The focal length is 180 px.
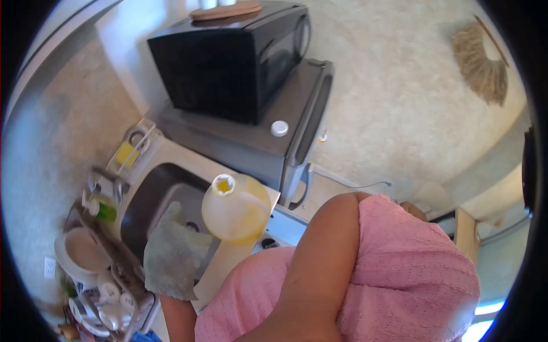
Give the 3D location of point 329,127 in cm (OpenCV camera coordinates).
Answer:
(40.0, -29.0, 108.3)

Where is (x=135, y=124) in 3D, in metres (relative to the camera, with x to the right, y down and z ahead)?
(-0.524, -0.184, 0.523)

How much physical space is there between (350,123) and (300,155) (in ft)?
2.399

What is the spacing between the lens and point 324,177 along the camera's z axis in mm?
1489

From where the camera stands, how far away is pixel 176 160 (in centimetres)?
56.0

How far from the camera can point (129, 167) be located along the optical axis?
47.8 centimetres

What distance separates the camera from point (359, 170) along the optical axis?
126.3cm

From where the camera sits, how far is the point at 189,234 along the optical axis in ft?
1.032

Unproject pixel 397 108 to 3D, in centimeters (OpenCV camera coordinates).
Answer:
(67.0, -32.9, 68.8)

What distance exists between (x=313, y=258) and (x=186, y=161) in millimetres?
536

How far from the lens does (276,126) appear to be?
1.383 feet

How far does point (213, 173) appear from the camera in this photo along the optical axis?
56.5 centimetres

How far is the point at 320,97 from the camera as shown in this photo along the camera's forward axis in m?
0.529

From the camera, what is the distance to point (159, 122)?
0.519m
